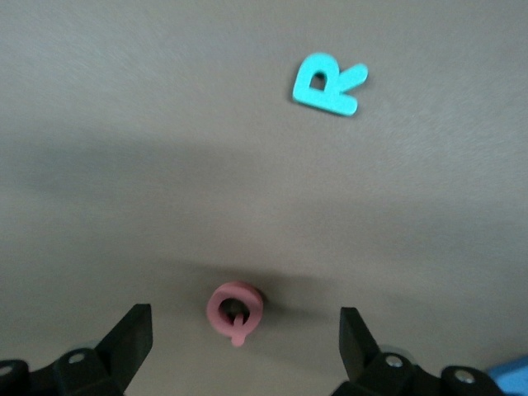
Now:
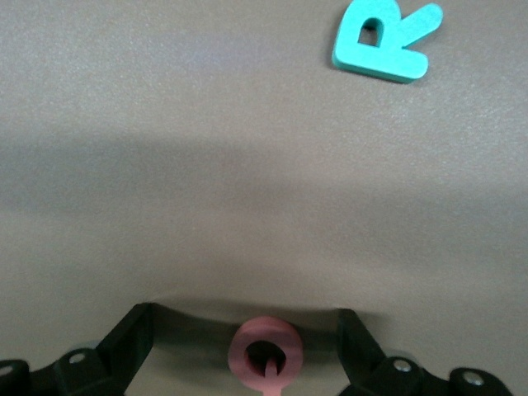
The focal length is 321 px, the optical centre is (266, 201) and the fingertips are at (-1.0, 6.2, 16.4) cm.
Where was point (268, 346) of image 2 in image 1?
[237, 302]
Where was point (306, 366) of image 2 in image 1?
[265, 318]
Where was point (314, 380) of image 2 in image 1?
[271, 330]
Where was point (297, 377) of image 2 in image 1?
[257, 327]
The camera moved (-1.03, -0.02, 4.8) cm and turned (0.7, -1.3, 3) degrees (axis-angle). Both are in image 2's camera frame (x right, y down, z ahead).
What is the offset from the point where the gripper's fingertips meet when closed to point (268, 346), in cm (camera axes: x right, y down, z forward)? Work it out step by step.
In image 1: (237, 302)
Lens distortion: small
Corrected for the turn = (237, 302) rotated by (-0.7, 1.3, -3) degrees = (250, 307)
Shift in y = 307 - 346 = -39 px
Pixels from centre = 307 - 201 = 106 px
Depth = (focal length * move down - pixels from centre * move ahead) / shift = (321 * (-0.02) - 106 * 4.8) / (-39) = (-6.42 - 508.8) / (-39) = -515.22 / (-39) = 13.2 cm
Right of the camera = (x - centre x) * depth / focal length = (268 - 266) * 13.2 / 321 = 0.1 cm
Down from the camera = (y - centre y) * depth / focal length = (346 - 201) * 13.2 / 321 = 6.0 cm
From the fingertips = (right, down, depth) - fingertips = (0.1, 6.0, 13.2) - (-1.0, 6.2, 16.4) = (1.1, -0.2, -3.2) cm
Is that point where the fingertips would close? maybe
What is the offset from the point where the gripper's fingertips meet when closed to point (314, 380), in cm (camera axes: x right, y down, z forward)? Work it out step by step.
In image 1: (271, 330)
Lens distortion: small
Corrected for the turn = (271, 330) rotated by (-0.7, 1.3, -3) degrees = (285, 334)
Shift in y = 334 - 380 = -46 px
Pixels from centre = 334 - 201 = 133 px
Depth = (focal length * move down - pixels from centre * move ahead) / shift = (321 * (-0.02) - 133 * 4.8) / (-46) = (-6.42 - 638.4) / (-46) = -644.82 / (-46) = 14.0 cm
Right of the camera = (x - centre x) * depth / focal length = (314 - 266) * 14.0 / 321 = 2.1 cm
Down from the camera = (y - centre y) * depth / focal length = (380 - 201) * 14.0 / 321 = 7.8 cm
From the fingertips = (right, down, depth) - fingertips = (2.1, 7.8, 14.0) - (-1.0, 6.2, 16.4) = (3.1, 1.6, -2.4) cm
Is that point where the fingertips would close? maybe
